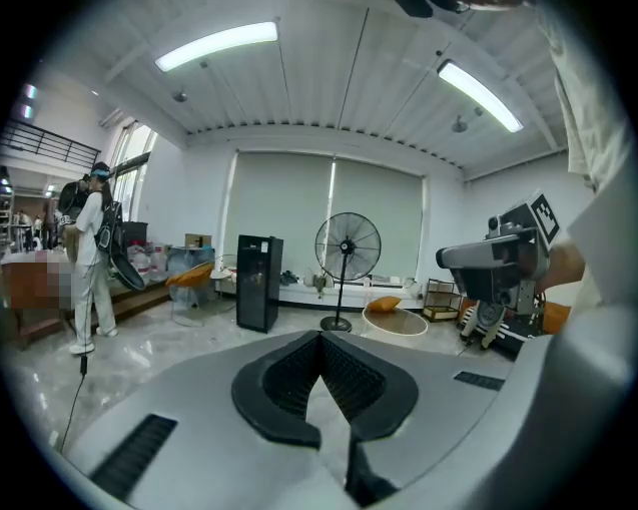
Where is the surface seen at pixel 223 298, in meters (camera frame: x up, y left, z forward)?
(-0.769, 1.676, 2.361)

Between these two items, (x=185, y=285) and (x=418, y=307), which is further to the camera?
(x=418, y=307)

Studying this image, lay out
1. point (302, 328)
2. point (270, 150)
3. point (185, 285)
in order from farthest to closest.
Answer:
point (270, 150) > point (302, 328) > point (185, 285)

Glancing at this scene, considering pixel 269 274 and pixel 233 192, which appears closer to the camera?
pixel 269 274

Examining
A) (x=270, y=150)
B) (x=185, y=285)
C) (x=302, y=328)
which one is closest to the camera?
(x=185, y=285)

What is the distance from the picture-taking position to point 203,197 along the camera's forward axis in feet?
7.32

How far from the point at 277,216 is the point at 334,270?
4.398 ft

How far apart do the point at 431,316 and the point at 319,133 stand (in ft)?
11.75

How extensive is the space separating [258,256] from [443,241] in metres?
3.13

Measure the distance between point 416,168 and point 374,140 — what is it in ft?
3.08

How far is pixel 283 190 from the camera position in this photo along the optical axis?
243.9 cm

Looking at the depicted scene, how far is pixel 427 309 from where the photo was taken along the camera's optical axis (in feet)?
7.26

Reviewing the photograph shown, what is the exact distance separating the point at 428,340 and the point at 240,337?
7.519 feet

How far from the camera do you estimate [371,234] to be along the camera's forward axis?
163.6 centimetres

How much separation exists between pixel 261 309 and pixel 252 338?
346 mm

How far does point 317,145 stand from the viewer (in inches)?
86.67

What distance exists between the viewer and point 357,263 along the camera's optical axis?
1779 millimetres

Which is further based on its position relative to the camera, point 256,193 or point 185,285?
point 256,193

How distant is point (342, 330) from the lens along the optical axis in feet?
5.86

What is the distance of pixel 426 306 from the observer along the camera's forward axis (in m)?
2.29

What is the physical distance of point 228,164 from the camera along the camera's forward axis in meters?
2.19

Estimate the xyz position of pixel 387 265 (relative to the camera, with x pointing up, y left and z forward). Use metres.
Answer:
(-0.187, -1.237, 2.591)

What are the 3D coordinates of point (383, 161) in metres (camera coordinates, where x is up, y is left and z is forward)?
(1.627, -1.119, 2.244)
